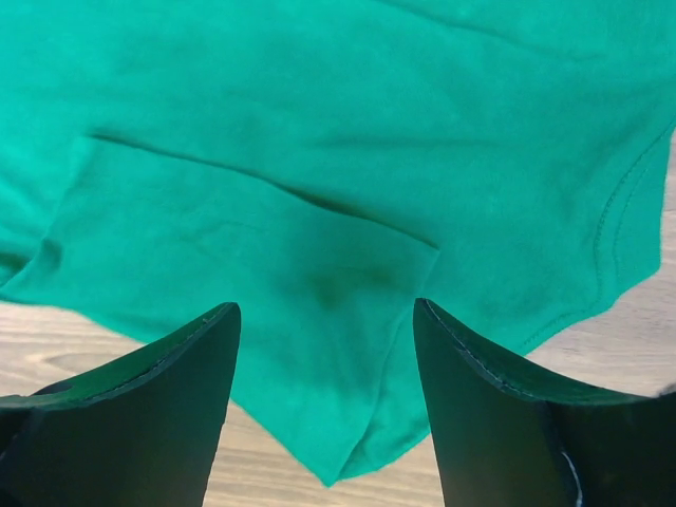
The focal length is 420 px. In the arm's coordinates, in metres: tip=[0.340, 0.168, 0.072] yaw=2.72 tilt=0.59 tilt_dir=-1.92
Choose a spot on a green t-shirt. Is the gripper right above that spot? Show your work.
Green t-shirt: pixel (320, 164)
Going straight down, the gripper lands at: (333, 272)
Offset right in the picture ≈ -0.005 m
Offset up in the picture ≈ 0.048 m
Picture right, in the arm's axes = (cos(yaw), sin(yaw)) = (cos(2.72), sin(2.72)) = (-0.912, 0.409)
Picture up, in the arm's axes = (-sin(yaw), cos(yaw)) = (-0.409, -0.912)
Move = offset right * picture right + offset up * picture up = -0.005 * (-0.912, 0.409) + 0.048 * (-0.409, -0.912) = (-0.015, -0.046) m
Goal = tip + move = (0.340, 0.168) + (-0.015, -0.046) = (0.325, 0.122) m
Distance to move = sqrt((-0.015)^2 + (-0.046)^2) = 0.048 m
Lined up (within 0.02 m)? 0.048 >= 0.02, so no
